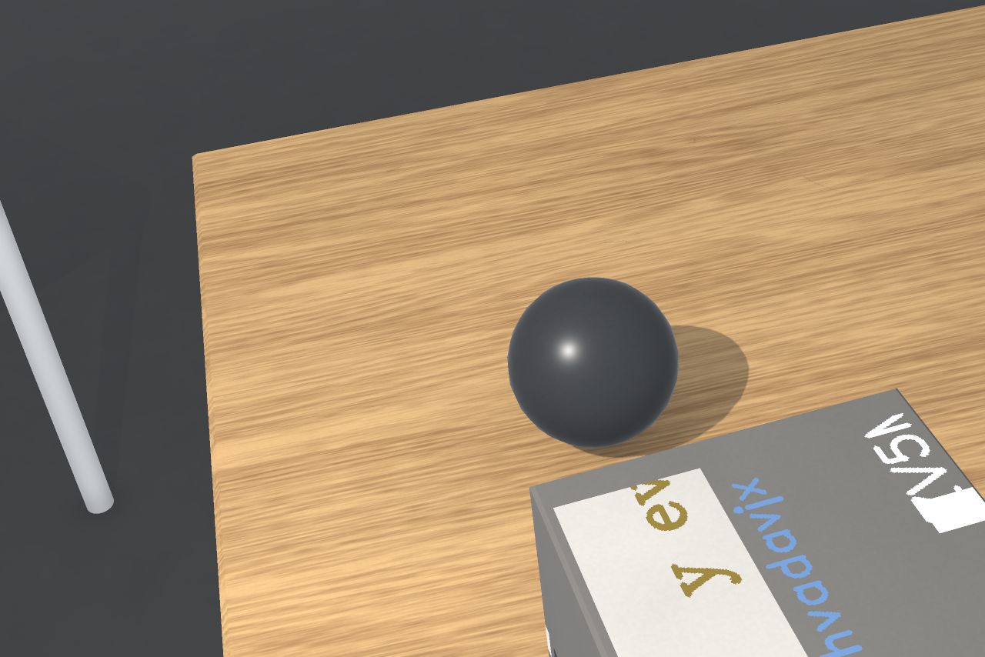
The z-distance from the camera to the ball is 0.333 meters.
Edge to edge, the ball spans 0.042 meters.
